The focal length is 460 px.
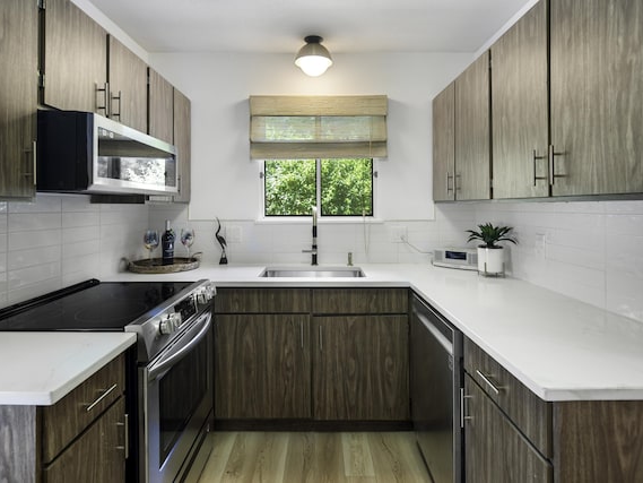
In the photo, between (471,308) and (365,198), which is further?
(365,198)

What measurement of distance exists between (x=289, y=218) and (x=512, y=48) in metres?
1.87

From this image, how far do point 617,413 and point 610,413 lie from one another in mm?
15

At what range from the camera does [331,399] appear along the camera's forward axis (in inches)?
103

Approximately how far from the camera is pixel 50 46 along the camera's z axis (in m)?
1.66

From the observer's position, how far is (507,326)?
1528 mm

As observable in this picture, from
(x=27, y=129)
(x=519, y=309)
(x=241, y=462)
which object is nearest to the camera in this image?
(x=27, y=129)

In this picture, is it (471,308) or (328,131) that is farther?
(328,131)

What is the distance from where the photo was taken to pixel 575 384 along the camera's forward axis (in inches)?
40.4

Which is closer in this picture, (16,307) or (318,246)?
(16,307)

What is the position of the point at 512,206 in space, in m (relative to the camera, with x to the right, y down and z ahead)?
(1.12, -0.21, 2.66)

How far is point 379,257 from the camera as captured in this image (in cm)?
326

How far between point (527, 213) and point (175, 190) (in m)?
1.93

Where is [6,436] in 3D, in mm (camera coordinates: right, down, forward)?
(-747, 461, 1117)

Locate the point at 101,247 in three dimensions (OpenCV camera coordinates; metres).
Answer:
(-1.26, 0.03, 2.67)

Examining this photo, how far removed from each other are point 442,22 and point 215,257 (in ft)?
6.91

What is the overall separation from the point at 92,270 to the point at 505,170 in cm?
220

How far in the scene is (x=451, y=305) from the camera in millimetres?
1854

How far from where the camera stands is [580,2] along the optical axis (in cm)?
139

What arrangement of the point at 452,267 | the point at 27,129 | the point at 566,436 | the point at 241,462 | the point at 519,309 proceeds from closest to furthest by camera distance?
1. the point at 566,436
2. the point at 27,129
3. the point at 519,309
4. the point at 241,462
5. the point at 452,267

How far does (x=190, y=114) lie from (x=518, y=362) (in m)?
2.79

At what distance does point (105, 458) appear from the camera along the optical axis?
4.67 feet

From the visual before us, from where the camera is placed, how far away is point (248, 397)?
8.61 feet
